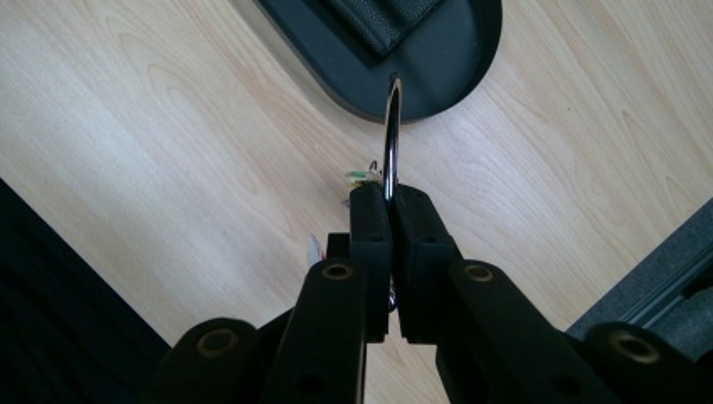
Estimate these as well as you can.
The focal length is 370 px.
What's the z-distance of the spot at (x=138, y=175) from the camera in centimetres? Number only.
28.2
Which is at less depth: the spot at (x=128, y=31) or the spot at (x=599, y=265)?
spot at (x=128, y=31)
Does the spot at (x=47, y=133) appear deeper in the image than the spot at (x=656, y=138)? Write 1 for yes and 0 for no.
0
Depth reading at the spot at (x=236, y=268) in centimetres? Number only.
29.5
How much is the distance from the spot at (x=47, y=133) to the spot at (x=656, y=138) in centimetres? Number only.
51.1
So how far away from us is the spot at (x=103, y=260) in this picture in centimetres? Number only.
28.3
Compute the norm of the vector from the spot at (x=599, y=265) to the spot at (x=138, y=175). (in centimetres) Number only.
40.5
